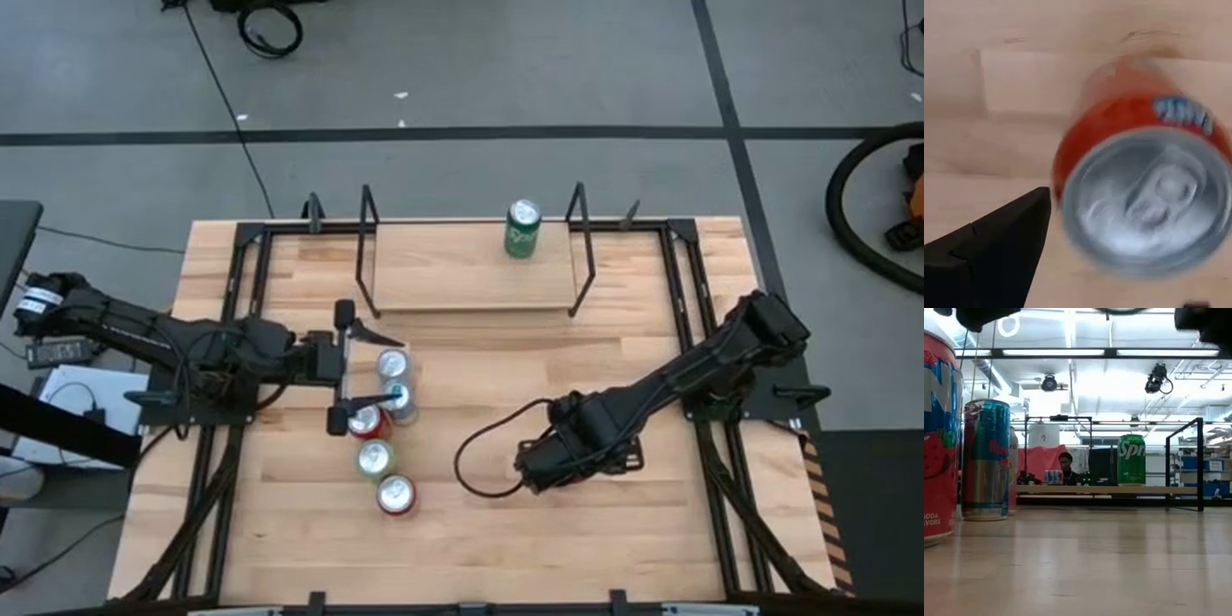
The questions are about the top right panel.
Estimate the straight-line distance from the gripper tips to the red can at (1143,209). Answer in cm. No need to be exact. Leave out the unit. 2
